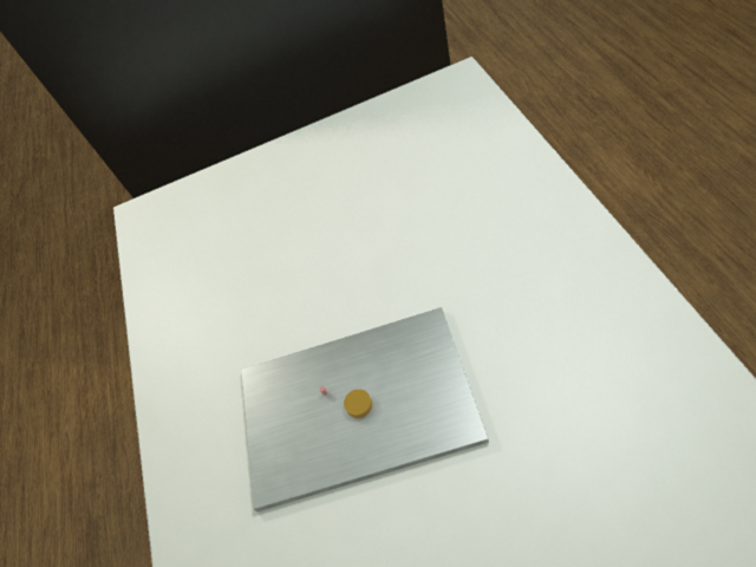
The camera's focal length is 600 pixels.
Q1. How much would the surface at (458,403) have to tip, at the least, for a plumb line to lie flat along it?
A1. 90 degrees

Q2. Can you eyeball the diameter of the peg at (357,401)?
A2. 2.4 cm

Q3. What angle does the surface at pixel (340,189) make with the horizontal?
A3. 0 degrees

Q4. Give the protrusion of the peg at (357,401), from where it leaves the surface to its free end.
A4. 0.7 cm

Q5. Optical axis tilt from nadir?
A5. 37 degrees

